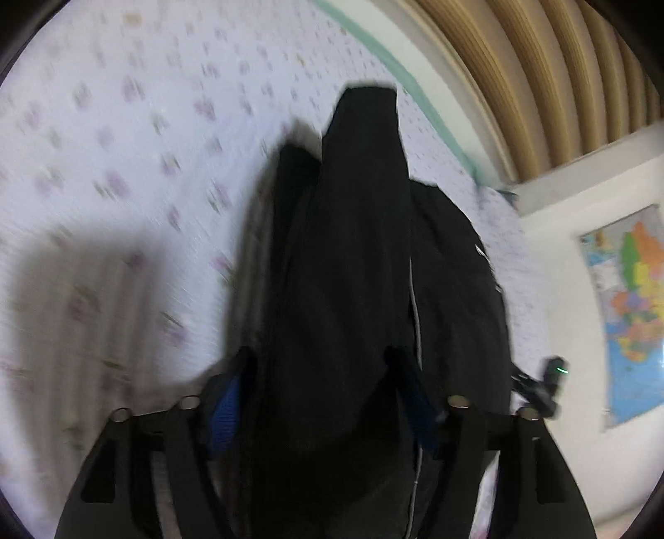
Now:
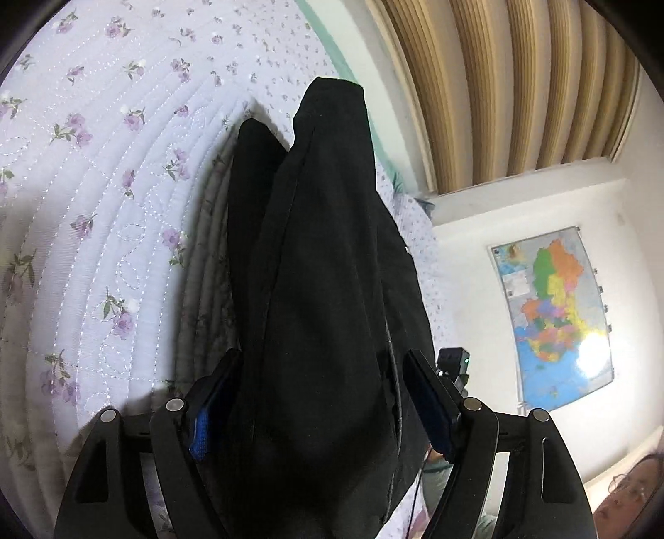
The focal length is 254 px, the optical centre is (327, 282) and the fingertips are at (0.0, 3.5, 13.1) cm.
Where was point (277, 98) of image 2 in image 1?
[324, 110]
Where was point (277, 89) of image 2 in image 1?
[322, 100]
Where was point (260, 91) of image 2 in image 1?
[302, 106]
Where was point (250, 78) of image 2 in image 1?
[288, 96]
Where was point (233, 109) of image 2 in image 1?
[272, 132]
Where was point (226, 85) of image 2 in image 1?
[260, 111]
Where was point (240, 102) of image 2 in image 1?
[277, 124]
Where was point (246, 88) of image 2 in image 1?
[285, 108]
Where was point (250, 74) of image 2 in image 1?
[289, 93]
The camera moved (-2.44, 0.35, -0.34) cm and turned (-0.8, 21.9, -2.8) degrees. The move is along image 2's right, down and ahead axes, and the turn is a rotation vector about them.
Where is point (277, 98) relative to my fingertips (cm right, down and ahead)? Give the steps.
In image 1: (324, 110)
Lens distortion: too large to triangulate
Estimated depth ≈ 20.3 cm
Right of the camera ≈ -5.0 cm
Down from the camera ≈ -18.6 cm
From the fingertips = (right, down, depth) - fingertips = (-5.0, -18.6, 20.3) - (0.0, 3.5, 13.1) = (-5.0, -22.1, 7.2) cm
Would closing now pinch that exact spot? no
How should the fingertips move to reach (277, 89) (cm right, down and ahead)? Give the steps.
In image 1: (322, 100)
Lens distortion: too large to triangulate
Estimated depth ≈ 20.4 cm
Right of the camera ≈ -5.2 cm
Down from the camera ≈ -20.1 cm
From the fingertips = (right, down, depth) - fingertips = (-5.2, -20.1, 20.4) - (0.0, 3.5, 13.1) = (-5.2, -23.6, 7.3) cm
Would closing now pinch that exact spot? no
